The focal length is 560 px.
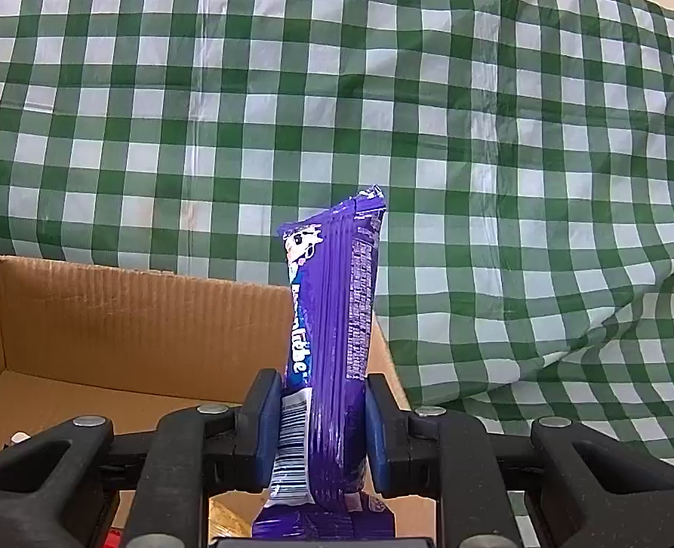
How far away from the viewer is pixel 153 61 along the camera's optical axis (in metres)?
0.55

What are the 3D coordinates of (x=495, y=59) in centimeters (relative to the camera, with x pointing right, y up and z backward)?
(18.1, 24.2, -59.2)

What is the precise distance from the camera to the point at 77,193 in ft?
1.75

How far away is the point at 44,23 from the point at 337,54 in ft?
1.09

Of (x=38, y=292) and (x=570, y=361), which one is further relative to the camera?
(x=570, y=361)

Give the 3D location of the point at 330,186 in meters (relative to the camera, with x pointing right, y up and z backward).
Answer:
(-0.006, 0.092, -0.591)

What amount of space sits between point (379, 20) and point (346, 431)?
21.35 inches

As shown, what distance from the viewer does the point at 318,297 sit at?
0.484ft

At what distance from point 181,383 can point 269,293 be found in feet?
0.34

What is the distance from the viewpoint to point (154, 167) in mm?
561

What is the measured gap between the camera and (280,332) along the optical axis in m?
0.40

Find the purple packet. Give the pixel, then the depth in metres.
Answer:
(337, 321), 0.143 metres

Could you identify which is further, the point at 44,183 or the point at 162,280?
the point at 44,183

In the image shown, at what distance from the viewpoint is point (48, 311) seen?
14.66 inches

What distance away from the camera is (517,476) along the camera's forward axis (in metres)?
0.09

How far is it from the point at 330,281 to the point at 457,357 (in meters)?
0.40

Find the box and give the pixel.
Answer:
(140, 328)

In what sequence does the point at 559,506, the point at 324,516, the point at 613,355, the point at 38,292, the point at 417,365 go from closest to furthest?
the point at 559,506
the point at 324,516
the point at 38,292
the point at 417,365
the point at 613,355

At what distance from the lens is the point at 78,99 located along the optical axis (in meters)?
0.54
